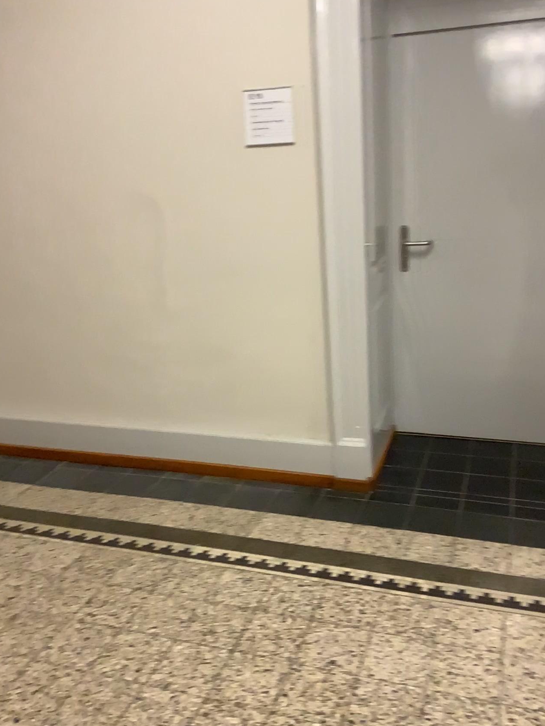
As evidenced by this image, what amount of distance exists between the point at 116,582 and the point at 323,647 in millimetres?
838

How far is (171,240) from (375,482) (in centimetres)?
145

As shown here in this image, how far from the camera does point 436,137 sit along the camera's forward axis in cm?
317

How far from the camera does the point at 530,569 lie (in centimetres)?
245

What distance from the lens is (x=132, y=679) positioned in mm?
2089

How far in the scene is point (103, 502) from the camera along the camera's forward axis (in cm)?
315

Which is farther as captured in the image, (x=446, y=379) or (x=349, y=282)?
(x=446, y=379)

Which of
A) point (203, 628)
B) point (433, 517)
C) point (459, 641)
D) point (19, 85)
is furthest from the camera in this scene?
point (19, 85)

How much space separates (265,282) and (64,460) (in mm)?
1463

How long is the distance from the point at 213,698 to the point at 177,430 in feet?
5.07

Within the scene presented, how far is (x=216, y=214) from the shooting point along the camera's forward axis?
9.74 ft

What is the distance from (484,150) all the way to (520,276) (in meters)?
0.62

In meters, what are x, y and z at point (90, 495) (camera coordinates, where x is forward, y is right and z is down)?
(3.22, -0.85, 0.62)

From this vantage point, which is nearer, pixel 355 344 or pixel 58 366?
pixel 355 344

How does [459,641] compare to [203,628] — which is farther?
[203,628]

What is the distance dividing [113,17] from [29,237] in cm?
111

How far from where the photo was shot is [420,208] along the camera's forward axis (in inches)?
130

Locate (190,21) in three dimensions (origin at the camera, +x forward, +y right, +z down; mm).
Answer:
(2761, -333, -1398)

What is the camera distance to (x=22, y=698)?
2054 millimetres

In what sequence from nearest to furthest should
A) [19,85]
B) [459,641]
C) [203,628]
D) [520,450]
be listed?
[459,641], [203,628], [19,85], [520,450]

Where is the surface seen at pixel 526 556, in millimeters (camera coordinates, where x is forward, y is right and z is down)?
(2506, 930, 709)

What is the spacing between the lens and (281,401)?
3.15 meters

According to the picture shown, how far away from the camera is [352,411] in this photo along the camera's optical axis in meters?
3.16
